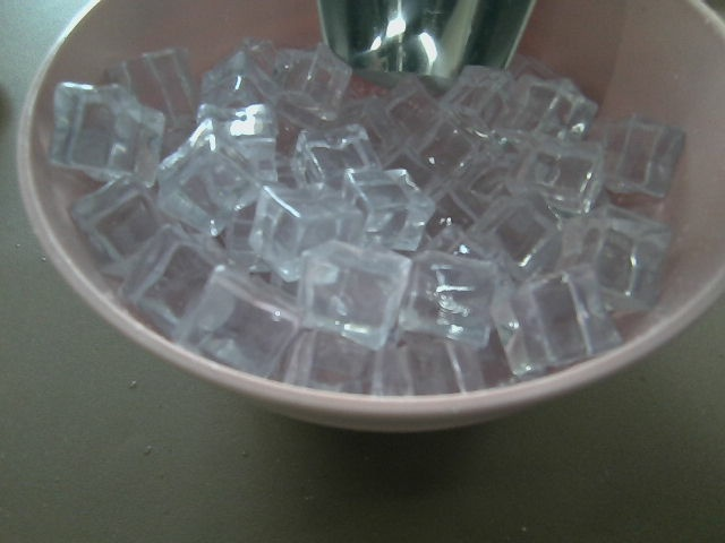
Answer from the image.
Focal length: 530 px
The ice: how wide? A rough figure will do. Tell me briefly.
The ice measures 3 cm across.
